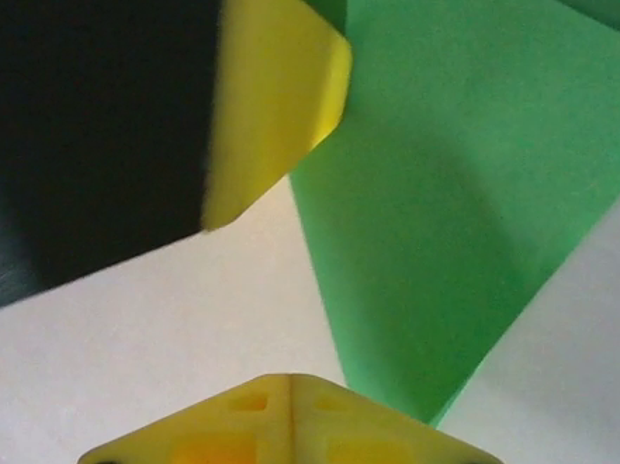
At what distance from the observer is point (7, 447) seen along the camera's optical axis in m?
0.22

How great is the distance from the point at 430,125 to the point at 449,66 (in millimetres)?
10

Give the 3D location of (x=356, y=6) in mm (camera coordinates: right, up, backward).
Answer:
(8, 39, -93)

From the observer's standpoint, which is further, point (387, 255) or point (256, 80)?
point (387, 255)

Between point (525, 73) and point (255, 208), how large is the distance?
6.0 centimetres

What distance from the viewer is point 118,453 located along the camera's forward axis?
66 millimetres

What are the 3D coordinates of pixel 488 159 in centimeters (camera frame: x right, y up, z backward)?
(2.9, 1.2, -9.0)

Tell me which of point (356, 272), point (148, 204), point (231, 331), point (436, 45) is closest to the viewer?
point (148, 204)

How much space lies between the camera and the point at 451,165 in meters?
0.09

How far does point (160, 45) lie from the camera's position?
0.06m

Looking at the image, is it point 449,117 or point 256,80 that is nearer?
point 256,80

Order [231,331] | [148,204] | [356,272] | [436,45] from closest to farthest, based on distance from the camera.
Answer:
1. [148,204]
2. [436,45]
3. [356,272]
4. [231,331]

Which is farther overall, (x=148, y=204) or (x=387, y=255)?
(x=387, y=255)

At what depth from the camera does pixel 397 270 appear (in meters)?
0.10

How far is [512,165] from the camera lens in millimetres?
88

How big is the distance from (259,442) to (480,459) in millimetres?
27

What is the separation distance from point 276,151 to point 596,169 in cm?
4.7

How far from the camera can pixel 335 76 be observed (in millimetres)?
89

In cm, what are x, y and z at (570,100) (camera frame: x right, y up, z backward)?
(3.8, 1.9, -8.1)

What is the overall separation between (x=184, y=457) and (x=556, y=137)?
0.229 ft

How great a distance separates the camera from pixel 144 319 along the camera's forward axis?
15.1 centimetres

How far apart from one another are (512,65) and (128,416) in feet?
0.47

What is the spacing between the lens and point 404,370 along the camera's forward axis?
0.365 feet
